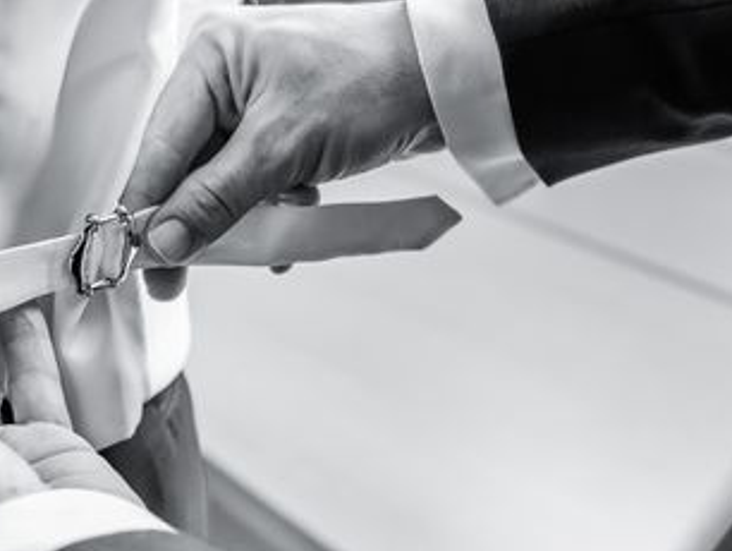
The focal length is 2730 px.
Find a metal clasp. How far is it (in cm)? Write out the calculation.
Position in the image: (106, 252)
Edge pixels: (82, 295), (125, 209)
Size in the image = √((125 - 82)² + (295 - 209)²) = 96 px
Real size ≈ 3.4 cm
Depth = focal length · real size / size in the image = 2730 · 3.4 / 96 = 96.7 cm
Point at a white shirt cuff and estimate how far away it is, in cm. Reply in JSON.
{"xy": [467, 80], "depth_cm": 107.7}
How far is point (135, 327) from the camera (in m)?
1.025
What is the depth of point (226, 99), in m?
1.019
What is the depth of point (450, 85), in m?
1.075
